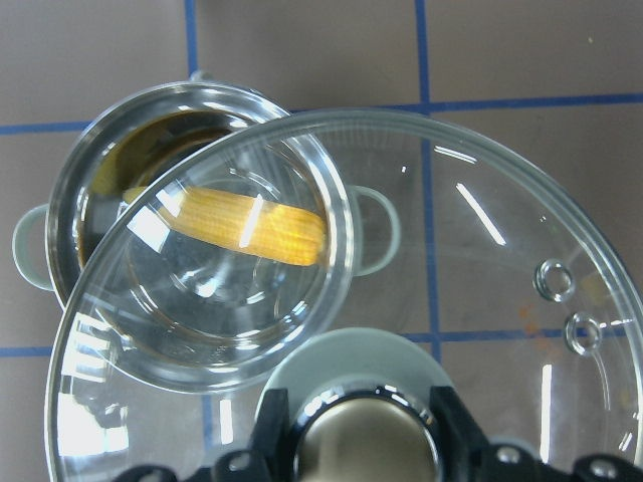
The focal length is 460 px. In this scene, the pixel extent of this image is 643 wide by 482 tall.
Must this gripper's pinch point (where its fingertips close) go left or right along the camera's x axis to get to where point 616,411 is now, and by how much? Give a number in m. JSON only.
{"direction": "right", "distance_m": 0.121}

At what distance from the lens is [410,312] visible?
48.9cm

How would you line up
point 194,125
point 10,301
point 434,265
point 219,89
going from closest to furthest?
point 219,89, point 194,125, point 434,265, point 10,301

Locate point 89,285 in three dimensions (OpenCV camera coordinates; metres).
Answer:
(-0.106, 0.021, 0.207)

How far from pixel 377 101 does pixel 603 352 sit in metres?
0.345

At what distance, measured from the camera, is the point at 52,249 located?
1.225 feet

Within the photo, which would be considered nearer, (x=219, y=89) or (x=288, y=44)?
(x=219, y=89)

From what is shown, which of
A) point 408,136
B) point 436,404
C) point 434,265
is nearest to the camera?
point 436,404

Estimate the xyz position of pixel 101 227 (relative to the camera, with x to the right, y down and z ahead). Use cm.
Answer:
(-19.6, -0.9, 40.4)

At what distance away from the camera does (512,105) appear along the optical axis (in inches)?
18.96

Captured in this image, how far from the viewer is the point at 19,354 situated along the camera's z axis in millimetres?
504

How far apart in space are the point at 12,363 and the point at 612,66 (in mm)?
713

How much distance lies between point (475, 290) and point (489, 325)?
0.121 feet

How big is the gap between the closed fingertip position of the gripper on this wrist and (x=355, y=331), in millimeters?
27

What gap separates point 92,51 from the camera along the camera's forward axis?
0.493 meters

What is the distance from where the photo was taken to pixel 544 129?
481 mm

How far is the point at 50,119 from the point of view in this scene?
1.631 ft

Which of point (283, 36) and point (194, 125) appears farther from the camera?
point (283, 36)

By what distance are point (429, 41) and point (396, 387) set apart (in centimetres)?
43.0

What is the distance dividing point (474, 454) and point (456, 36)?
0.461 m

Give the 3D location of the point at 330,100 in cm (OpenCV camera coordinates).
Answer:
(0.2, -14.4, 48.7)

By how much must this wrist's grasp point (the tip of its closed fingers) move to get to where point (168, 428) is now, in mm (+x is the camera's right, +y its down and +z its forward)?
(-91, 36, 75)

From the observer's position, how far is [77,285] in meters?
0.204

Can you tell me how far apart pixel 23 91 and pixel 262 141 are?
428mm

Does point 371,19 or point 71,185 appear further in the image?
point 371,19

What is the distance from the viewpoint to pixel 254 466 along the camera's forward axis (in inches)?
4.26

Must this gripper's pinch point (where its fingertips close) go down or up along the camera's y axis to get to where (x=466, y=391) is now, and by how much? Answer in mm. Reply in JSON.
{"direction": "down", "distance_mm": 94}
